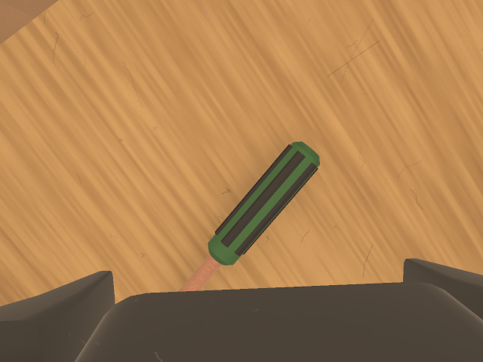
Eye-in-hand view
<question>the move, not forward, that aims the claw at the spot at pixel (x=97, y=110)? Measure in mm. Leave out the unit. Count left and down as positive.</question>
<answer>+78, -60</answer>
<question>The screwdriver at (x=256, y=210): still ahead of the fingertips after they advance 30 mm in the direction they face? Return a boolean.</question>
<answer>True</answer>
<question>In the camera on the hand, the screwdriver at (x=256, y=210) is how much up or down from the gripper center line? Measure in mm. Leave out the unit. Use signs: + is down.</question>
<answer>-12</answer>
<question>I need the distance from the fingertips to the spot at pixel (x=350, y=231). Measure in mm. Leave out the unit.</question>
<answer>93</answer>
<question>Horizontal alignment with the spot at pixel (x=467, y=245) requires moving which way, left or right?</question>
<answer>right</answer>
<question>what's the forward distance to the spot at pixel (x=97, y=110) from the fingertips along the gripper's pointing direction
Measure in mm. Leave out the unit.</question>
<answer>77</answer>
